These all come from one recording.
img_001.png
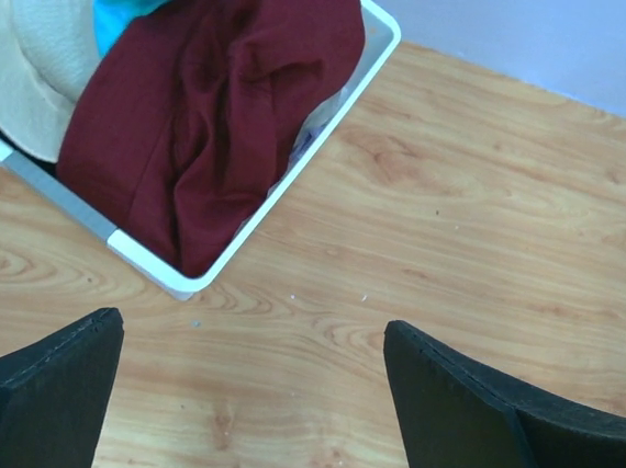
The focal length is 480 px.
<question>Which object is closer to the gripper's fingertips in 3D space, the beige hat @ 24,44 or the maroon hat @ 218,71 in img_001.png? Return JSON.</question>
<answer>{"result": "maroon hat"}</answer>
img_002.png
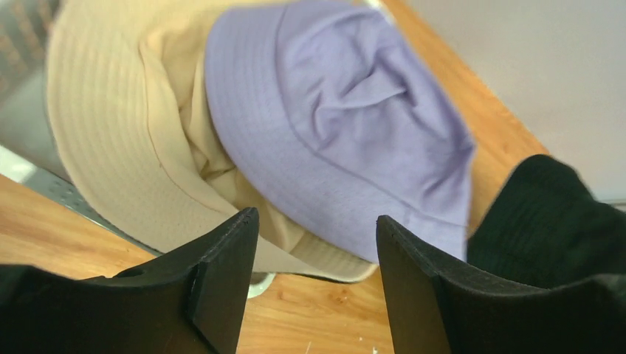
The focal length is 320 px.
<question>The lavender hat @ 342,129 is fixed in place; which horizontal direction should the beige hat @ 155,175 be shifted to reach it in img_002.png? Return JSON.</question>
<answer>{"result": "right"}</answer>
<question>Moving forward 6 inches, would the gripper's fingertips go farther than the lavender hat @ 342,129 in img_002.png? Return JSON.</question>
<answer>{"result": true}</answer>
